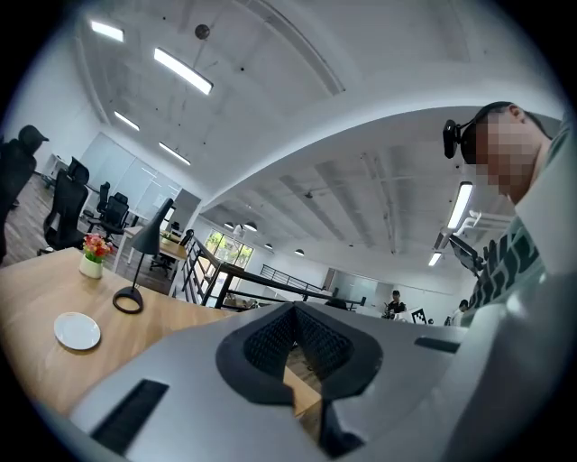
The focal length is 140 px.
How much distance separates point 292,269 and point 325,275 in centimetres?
194.1

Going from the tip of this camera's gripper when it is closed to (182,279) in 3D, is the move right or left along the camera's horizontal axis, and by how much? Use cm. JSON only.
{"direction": "left", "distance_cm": 229.9}

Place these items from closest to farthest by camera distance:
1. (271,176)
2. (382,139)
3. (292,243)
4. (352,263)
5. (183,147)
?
1. (382,139)
2. (271,176)
3. (183,147)
4. (352,263)
5. (292,243)

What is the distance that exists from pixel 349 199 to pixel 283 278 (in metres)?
5.672

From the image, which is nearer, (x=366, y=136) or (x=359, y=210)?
(x=366, y=136)

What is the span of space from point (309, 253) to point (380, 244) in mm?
3666

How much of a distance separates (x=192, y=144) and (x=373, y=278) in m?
8.999

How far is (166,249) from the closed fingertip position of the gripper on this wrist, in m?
2.257

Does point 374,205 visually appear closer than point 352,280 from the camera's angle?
Yes

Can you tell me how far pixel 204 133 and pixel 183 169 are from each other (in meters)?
1.910

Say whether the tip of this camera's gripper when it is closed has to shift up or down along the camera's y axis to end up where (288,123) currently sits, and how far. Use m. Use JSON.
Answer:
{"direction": "up", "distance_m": 2.211}

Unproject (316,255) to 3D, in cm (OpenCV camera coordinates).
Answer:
(137.0, 124.4, 726.8)

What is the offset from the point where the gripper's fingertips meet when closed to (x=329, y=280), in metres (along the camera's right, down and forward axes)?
(1.979, 2.433, 6.691)

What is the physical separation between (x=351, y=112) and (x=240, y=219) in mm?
8073

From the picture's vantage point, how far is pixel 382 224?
392.6 centimetres

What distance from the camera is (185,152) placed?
13.610 ft

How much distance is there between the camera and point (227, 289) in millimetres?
1268

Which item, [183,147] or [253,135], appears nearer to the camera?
[253,135]

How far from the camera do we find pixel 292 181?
13.610 ft

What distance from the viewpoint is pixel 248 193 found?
5726 mm

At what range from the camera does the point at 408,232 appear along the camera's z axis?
3.445m

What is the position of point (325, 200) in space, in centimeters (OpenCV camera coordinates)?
(112.0, -109.0, 443.4)

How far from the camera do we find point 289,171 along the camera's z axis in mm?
1392

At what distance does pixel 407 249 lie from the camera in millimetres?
4334

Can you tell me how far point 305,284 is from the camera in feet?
23.222

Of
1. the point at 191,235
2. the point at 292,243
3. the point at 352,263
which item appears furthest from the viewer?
the point at 292,243

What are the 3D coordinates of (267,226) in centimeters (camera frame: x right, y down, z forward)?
(-146.4, -36.6, 802.8)
